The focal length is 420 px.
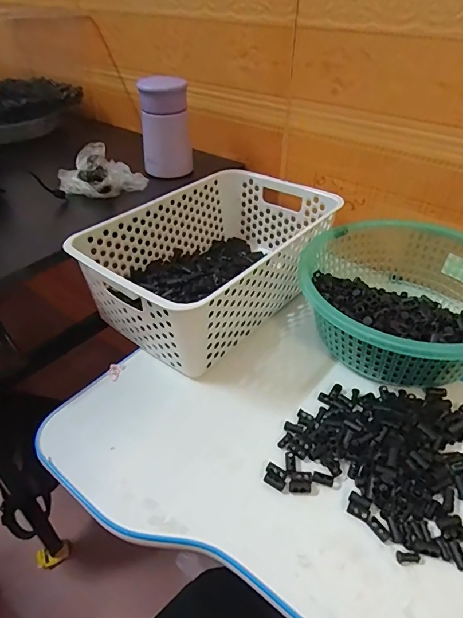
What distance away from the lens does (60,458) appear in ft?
1.263

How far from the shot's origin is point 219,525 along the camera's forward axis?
34.2 centimetres

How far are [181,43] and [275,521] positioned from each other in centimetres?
75.3

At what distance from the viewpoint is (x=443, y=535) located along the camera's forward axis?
32.4 cm

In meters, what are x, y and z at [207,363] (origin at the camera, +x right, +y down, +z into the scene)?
(-0.026, 0.058, 0.444)

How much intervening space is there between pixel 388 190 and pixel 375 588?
460 millimetres

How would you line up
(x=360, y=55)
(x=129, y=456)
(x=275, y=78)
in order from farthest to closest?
(x=275, y=78) > (x=360, y=55) > (x=129, y=456)

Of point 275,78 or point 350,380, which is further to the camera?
point 275,78

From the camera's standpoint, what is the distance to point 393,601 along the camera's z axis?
11.67 inches

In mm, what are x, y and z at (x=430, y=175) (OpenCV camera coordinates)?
(249, -167, 525)

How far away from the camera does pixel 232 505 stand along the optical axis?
350mm

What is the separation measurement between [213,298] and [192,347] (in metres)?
0.060

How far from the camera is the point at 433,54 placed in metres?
0.465

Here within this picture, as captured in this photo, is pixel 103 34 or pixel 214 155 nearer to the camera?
pixel 214 155

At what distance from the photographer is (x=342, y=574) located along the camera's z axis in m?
0.311

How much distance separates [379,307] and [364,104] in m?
0.279

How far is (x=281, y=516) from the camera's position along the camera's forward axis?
34.3 cm

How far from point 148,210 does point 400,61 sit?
1.146ft

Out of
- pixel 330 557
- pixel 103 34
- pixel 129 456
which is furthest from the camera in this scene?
pixel 103 34

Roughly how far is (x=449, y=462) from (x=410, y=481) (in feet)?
0.146

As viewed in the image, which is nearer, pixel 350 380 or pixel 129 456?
pixel 129 456

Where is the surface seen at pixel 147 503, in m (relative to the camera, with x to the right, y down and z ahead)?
(-0.070, 0.163, 0.352)

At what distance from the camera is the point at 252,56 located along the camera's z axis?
24.93 inches
